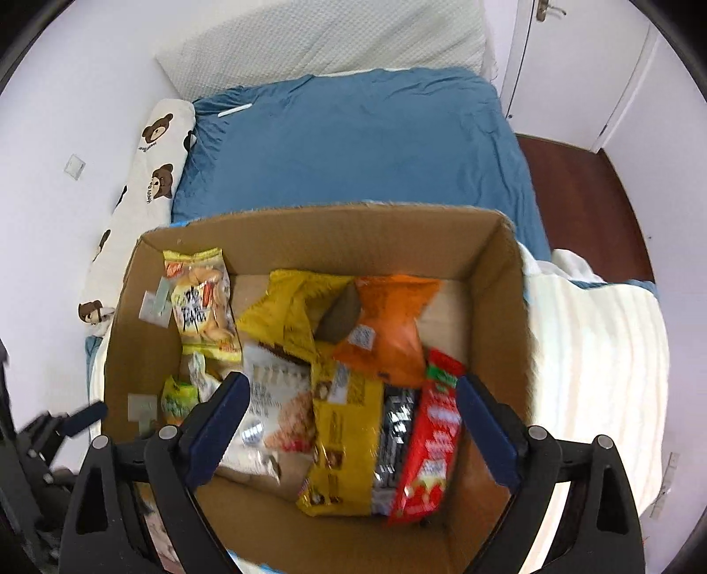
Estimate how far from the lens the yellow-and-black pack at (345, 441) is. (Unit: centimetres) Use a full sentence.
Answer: The z-distance from the camera to the yellow-and-black pack at (345, 441) is 18.3 cm.
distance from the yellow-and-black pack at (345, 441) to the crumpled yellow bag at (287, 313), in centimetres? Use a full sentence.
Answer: The real-world distance between the yellow-and-black pack at (345, 441) and the crumpled yellow bag at (287, 313) is approximately 11.0 cm.
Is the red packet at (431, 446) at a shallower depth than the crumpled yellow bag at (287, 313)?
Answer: yes
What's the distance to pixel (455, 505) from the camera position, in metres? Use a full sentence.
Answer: From the viewpoint of this photo, pixel (455, 505) is 0.174 m away.
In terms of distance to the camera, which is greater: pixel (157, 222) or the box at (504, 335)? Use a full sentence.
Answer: Checking pixel (157, 222) against the box at (504, 335), the farther from the camera turns out to be pixel (157, 222).
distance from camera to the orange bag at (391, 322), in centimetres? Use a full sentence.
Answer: In this image, the depth of the orange bag at (391, 322) is roughly 19.1 cm.
